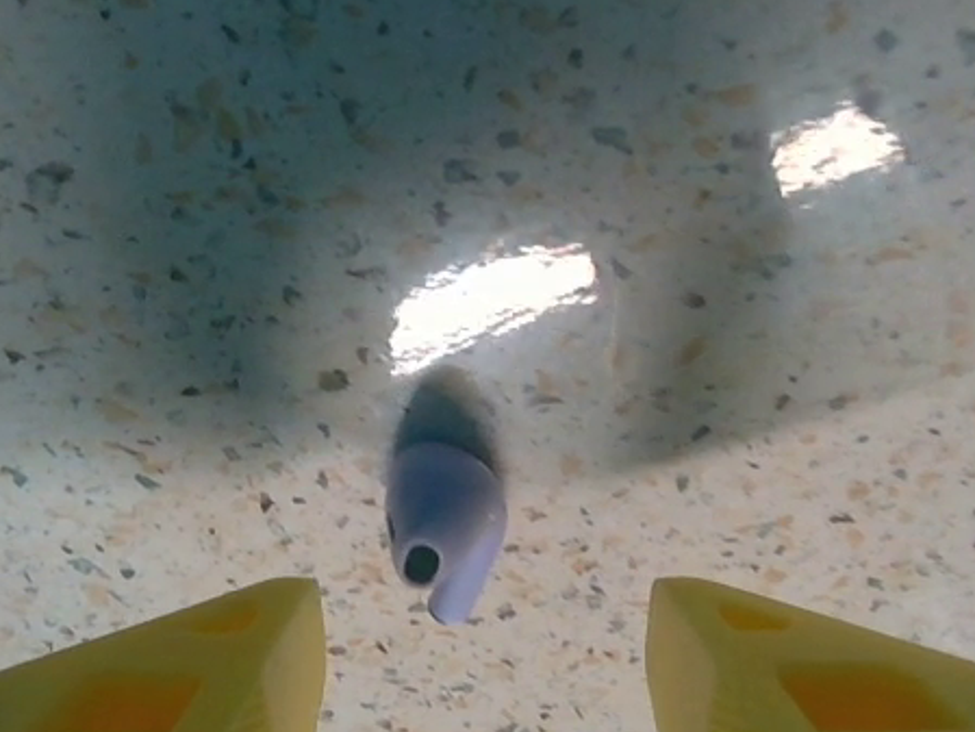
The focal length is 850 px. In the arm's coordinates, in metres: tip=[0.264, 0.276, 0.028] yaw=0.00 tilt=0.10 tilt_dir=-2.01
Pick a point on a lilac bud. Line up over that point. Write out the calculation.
Lilac bud: at (444, 524)
Going straight down, the gripper lands at: (487, 554)
Offset right in the picture ~ -0.004 m
Offset up in the picture ~ 0.007 m
Picture right, in the arm's axes = (cos(yaw), sin(yaw)) = (cos(0.00), sin(0.00)) = (1.000, 0.000)
Picture up, in the arm's axes = (-sin(yaw), cos(yaw)) = (0.000, 1.000)
Move = offset right * picture right + offset up * picture up = -0.004 * (1.000, 0.000) + 0.007 * (0.000, 1.000) = (-0.004, 0.007) m
New position = tip + move = (0.264, 0.276) + (-0.004, 0.007) = (0.260, 0.283) m
Distance to move = sqrt((-0.004)**2 + 0.007**2) = 0.008 m
Lined up before the move (within 0.02 m)? 0.008 < 0.02, so yes
